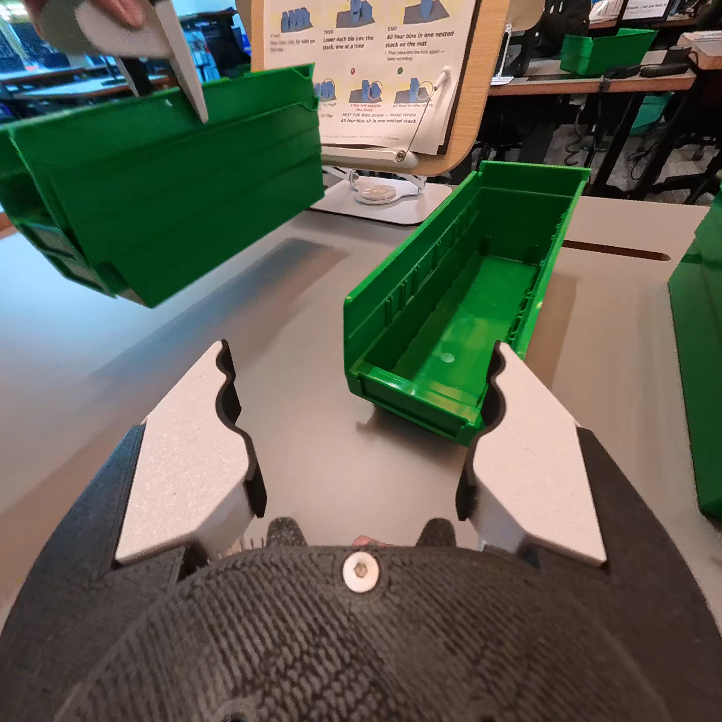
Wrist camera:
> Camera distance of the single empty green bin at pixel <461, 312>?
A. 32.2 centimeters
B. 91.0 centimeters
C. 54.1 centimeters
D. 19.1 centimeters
A. 32.2 centimeters
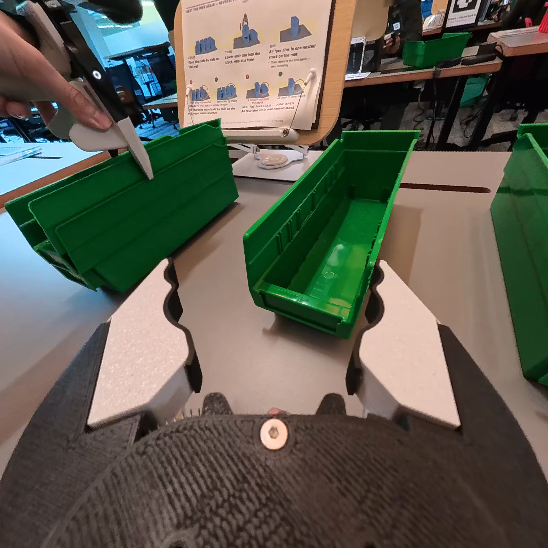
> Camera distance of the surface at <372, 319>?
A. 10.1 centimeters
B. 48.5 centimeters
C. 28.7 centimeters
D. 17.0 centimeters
A. 10.1 centimeters
